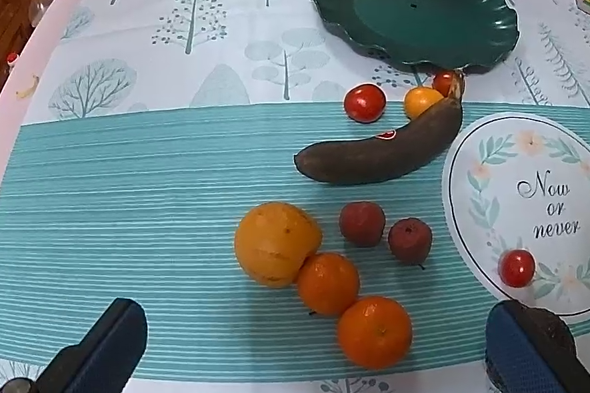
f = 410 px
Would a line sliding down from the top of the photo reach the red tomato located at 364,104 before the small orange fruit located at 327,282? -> yes
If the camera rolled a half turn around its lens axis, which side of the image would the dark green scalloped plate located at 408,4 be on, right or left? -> left
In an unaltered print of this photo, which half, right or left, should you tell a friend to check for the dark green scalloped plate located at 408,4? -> right
